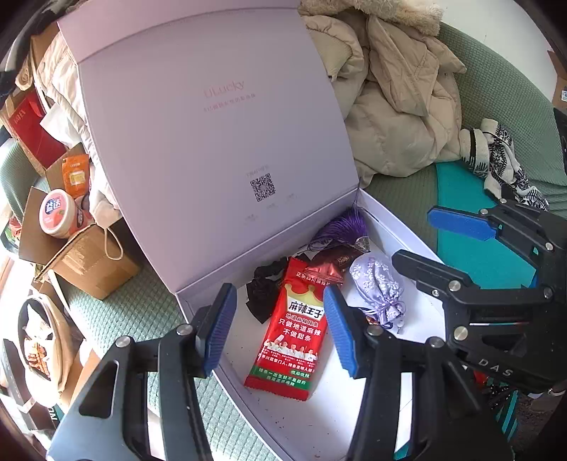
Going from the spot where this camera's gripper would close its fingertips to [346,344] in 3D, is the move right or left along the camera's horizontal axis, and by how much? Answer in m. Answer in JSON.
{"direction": "right", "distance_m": 0.026}

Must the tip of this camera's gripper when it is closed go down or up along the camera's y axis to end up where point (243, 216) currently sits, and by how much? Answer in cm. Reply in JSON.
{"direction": "up", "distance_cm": 4.5}

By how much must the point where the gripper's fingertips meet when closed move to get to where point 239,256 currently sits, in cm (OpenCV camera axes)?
(-3.6, -1.0, 5.8)

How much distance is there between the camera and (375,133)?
272 millimetres

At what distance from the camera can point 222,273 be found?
188 millimetres

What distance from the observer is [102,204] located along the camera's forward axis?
0.136m

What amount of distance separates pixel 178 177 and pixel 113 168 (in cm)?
5.3

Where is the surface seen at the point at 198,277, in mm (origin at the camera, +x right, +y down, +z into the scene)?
(-69, 42, 175)

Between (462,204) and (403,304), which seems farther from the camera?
(462,204)

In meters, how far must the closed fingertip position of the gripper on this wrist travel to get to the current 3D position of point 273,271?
0.090

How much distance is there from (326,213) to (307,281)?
7.4 cm

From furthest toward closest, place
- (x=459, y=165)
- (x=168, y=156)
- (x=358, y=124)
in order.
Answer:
1. (x=459, y=165)
2. (x=358, y=124)
3. (x=168, y=156)

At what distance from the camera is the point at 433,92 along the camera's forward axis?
0.298 m

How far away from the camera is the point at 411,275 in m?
0.110

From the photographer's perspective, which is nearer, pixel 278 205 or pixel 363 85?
pixel 278 205

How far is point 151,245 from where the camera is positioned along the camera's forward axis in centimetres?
14.9

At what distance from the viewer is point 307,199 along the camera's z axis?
0.207m

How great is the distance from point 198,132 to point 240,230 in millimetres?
88

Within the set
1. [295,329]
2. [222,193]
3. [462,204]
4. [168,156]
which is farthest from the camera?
[462,204]

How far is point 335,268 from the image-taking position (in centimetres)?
21.6

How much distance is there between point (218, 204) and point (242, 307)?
112 millimetres

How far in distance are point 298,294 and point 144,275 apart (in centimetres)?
19.5

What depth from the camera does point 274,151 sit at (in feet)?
0.587

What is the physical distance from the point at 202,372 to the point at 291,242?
0.173 m

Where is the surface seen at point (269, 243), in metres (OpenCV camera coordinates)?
(-0.009, 0.013, 0.203)

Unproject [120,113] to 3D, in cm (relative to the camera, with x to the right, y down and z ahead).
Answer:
(-11.9, -8.6, 11.3)
